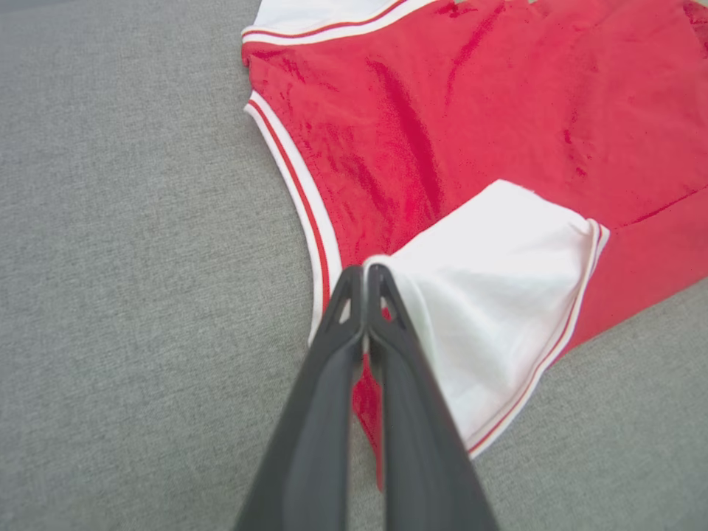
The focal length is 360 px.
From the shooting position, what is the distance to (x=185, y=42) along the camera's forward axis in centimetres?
24.1

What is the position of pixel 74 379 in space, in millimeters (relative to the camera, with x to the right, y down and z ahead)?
(-128, 52, 161)

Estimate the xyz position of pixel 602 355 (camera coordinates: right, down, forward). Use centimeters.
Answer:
(14.0, 5.0, 20.1)

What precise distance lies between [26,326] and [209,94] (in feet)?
0.54

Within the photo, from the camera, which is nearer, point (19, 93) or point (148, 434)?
point (148, 434)

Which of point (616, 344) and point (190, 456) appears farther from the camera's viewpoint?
point (616, 344)

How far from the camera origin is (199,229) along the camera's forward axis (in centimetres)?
19.1

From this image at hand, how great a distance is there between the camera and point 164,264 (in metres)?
0.18

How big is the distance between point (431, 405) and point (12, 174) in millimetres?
252

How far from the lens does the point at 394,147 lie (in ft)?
0.72

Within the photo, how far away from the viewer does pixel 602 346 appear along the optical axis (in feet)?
0.66

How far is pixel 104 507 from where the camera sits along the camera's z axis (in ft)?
0.49

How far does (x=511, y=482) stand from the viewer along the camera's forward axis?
177 mm

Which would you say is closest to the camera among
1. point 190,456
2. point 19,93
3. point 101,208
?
point 190,456

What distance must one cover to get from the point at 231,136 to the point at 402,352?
0.616ft

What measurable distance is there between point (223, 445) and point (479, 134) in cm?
23.0

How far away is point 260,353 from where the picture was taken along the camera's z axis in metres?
0.17

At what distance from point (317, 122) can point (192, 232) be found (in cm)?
9.7

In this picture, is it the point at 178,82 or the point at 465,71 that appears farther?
the point at 465,71

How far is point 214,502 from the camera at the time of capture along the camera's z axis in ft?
0.51

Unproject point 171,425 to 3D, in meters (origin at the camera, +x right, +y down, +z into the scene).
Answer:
(-0.081, 0.071, 0.161)

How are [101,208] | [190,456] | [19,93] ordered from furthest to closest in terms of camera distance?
1. [19,93]
2. [101,208]
3. [190,456]

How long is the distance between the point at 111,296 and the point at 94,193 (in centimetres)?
6.2
